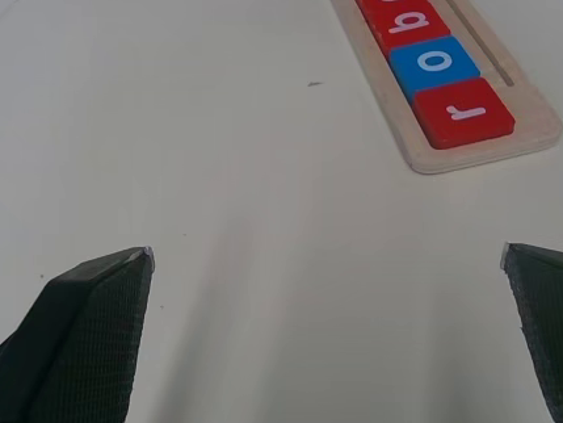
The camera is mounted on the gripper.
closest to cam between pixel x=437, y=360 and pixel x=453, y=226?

pixel x=437, y=360

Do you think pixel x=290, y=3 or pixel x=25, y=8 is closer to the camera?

pixel x=290, y=3

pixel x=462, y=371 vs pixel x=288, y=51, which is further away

pixel x=288, y=51

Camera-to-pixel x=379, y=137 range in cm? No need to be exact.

20

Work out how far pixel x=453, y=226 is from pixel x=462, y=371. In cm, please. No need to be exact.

5

